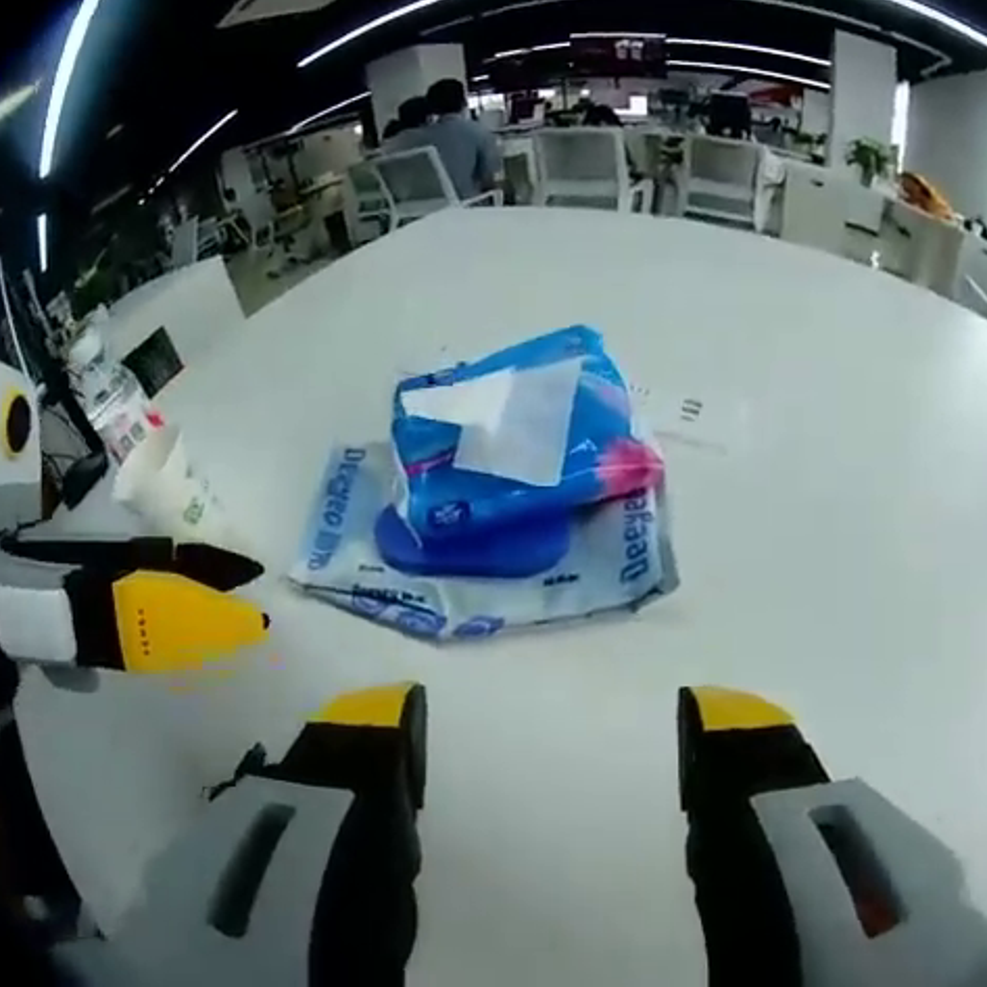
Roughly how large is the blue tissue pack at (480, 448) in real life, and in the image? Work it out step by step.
Actual span ≈ 12.3 cm
Opposite edges: (398, 475), (628, 402)
Span in pixels = sqrt((628 - 398)^2 + (475 - 402)^2) = 241 px
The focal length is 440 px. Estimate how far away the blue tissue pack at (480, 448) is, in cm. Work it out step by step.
Depth = focal length * actual span / span in pixels = 440 * 12.3 / 241 = 22.5 cm
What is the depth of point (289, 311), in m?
0.480
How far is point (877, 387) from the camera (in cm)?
28.1
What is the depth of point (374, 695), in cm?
9.4
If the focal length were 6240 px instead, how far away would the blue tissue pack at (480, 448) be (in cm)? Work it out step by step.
Depth = focal length * actual span / span in pixels = 6240 * 12.3 / 241 = 318.5 cm
